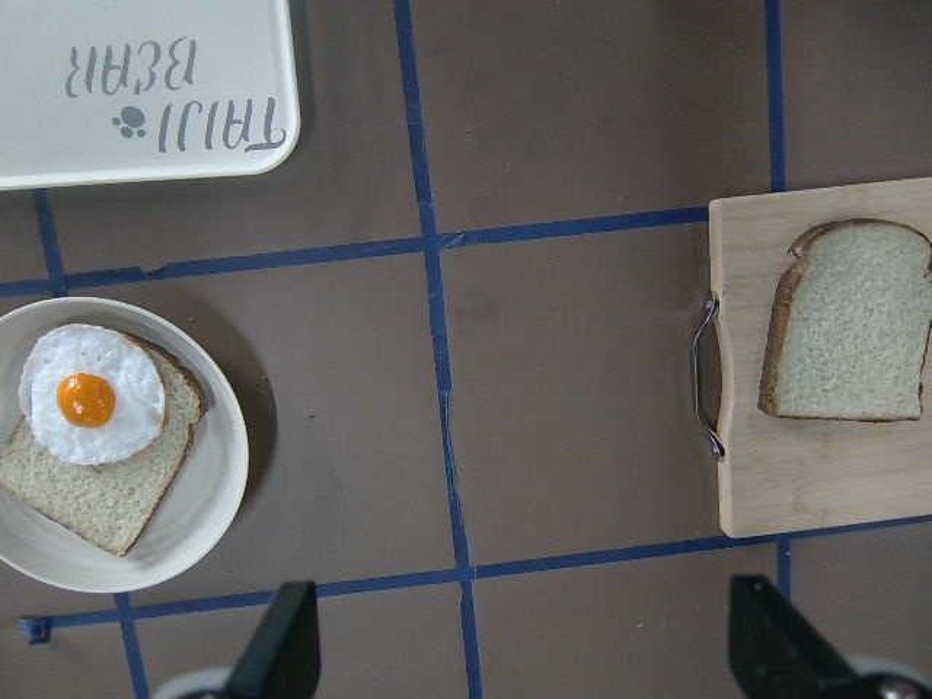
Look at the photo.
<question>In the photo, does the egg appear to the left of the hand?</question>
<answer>Yes</answer>
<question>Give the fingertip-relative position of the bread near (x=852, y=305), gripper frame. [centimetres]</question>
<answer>24.1 centimetres to the right, 5.5 centimetres up and 29.7 centimetres forward, relative to the hand.</answer>
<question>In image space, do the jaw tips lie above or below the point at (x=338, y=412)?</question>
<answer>The jaw tips appear below the point at (x=338, y=412) in the 2D image.</answer>
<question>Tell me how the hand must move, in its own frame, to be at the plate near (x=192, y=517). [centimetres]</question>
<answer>Using the gripper's own axes, the move from the fingertips to the plate near (x=192, y=517) is 20.2 centimetres to the left, 9.1 centimetres down and 29.6 centimetres forward.</answer>
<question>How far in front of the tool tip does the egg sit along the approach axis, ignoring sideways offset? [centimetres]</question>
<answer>26.7 centimetres more.</answer>
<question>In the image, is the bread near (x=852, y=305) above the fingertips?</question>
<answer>Yes.</answer>
